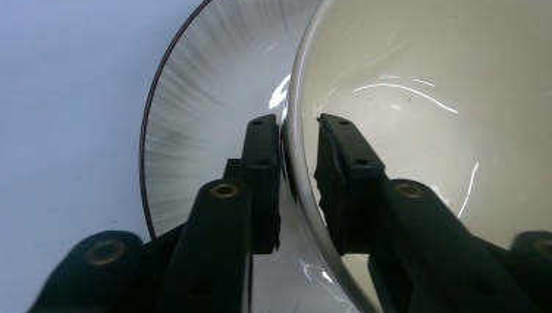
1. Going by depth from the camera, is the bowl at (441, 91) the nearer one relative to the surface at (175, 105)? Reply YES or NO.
NO.
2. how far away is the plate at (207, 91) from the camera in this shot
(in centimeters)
Approximately 12.8 centimeters.
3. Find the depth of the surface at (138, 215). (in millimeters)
About 128 millimeters from the camera.
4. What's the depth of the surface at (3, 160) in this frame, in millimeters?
Close to 121 millimeters.
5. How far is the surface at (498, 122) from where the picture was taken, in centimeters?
The camera is 12.8 centimeters from the surface at (498, 122).
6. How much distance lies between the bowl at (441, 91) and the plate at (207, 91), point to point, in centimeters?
I get 9.9 centimeters.
